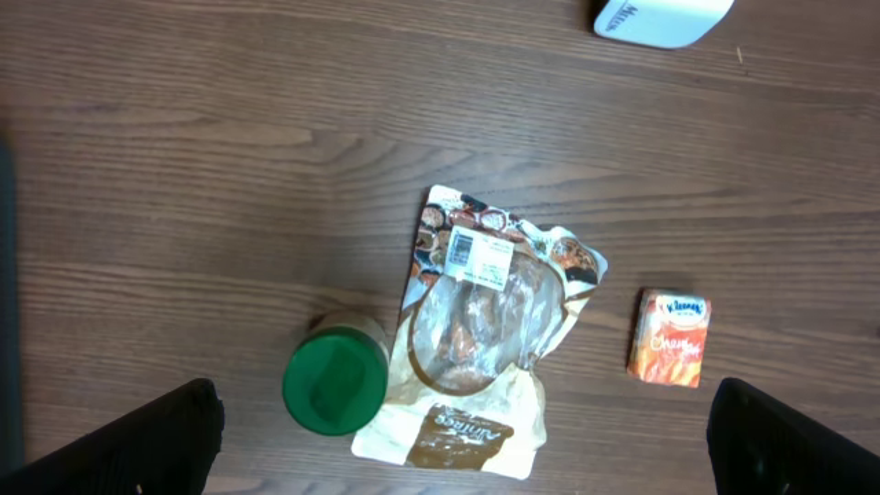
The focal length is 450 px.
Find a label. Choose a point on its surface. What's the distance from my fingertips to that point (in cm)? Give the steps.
Where the fingertips would meet: at (438, 406), depth ≈ 9.5 cm
Label: at (477, 253), depth ≈ 34.0 cm
Ahead = object depth − fingertip depth = 34.0 − 9.5 = 24.5 cm
Right of the fingertips ≈ 2.8 cm
Down from the fingertips ≈ -3.0 cm
Straight-line distance = √(ahead² + right² + down²) = √(24.5² + 2.8² + (-3.0)²) = 24.8 cm
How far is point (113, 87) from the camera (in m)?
0.338
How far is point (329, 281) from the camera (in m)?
0.360
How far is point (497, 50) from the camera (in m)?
0.366
